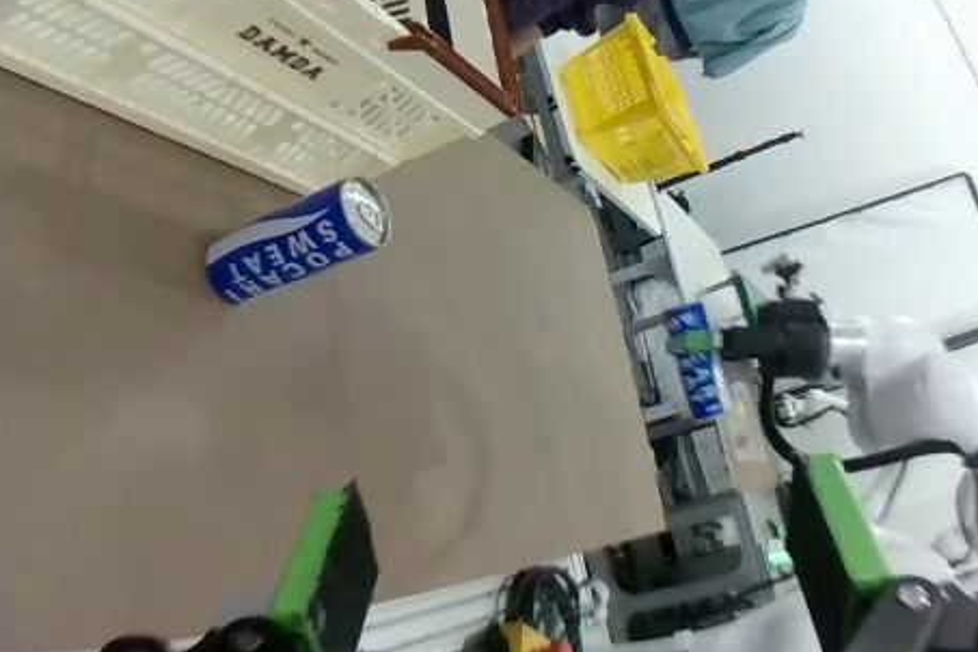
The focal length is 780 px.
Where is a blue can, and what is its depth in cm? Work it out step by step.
Location: (333, 225)
Edge pixels: (282, 209), (311, 275)
Span in the image = √((311 - 282)² + (275 - 209)²) = 72 px
True span ≈ 4.8 cm
Distance = focal length × true span / span in the image = 780 × 4.8 / 72 = 52.0 cm
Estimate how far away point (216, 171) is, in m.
0.573
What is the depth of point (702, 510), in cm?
287.5
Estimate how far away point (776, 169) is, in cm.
467.5
